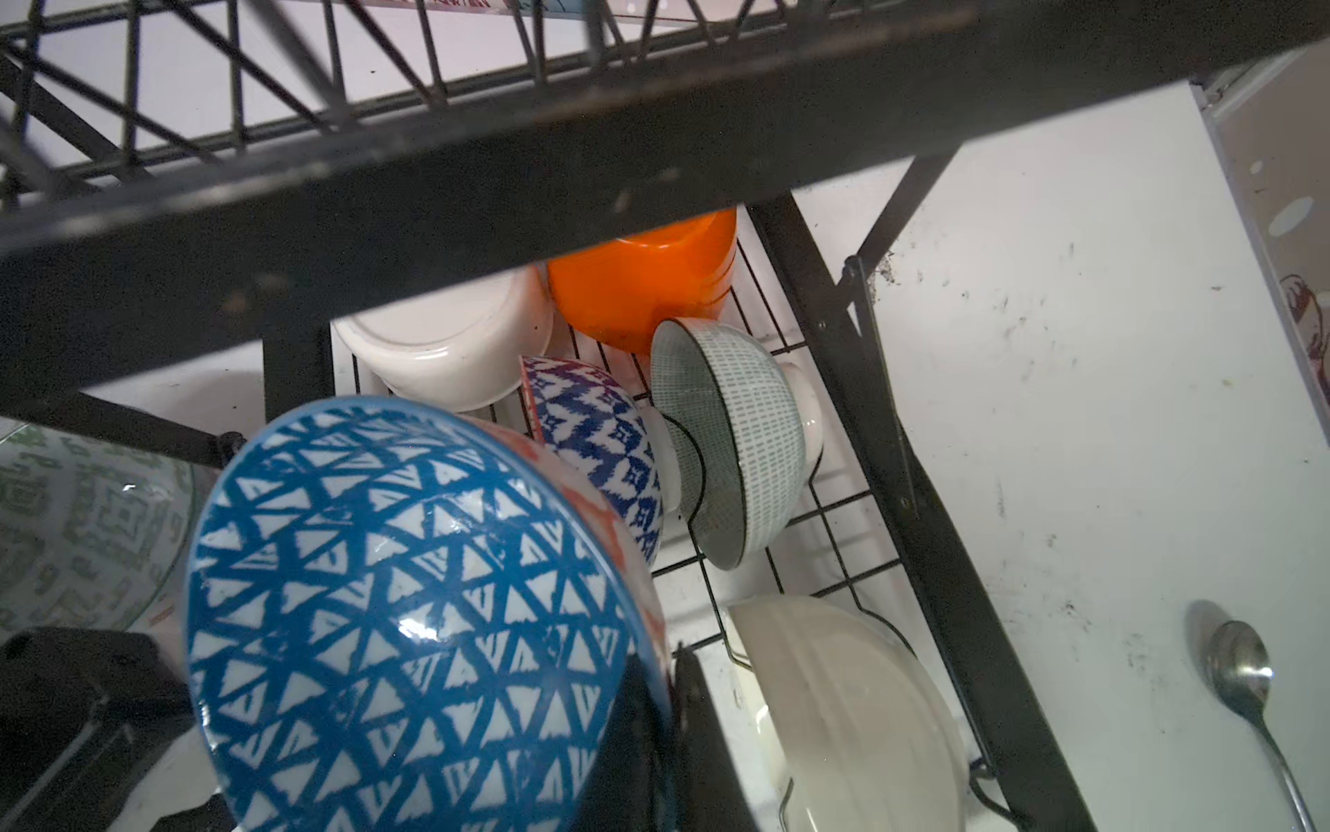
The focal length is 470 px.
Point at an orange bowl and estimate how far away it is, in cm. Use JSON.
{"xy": [649, 289], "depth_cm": 23.3}
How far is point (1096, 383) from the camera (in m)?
0.31
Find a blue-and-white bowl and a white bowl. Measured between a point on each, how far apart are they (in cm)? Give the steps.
Blue-and-white bowl: pixel (597, 445), depth: about 16.9 cm
White bowl: pixel (445, 351), depth: about 22.2 cm
Gap in the image plane: about 8.8 cm
Depth gap = 22.2 - 16.9 = 5.3 cm
Straight-line distance = sqrt(gap in the image plane^2 + depth gap^2) = sqrt(8.8^2 + 5.3^2) = 10.3 cm
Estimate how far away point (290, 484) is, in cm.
10.9
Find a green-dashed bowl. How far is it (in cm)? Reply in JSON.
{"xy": [749, 438], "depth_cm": 17.2}
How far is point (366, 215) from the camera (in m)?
0.06
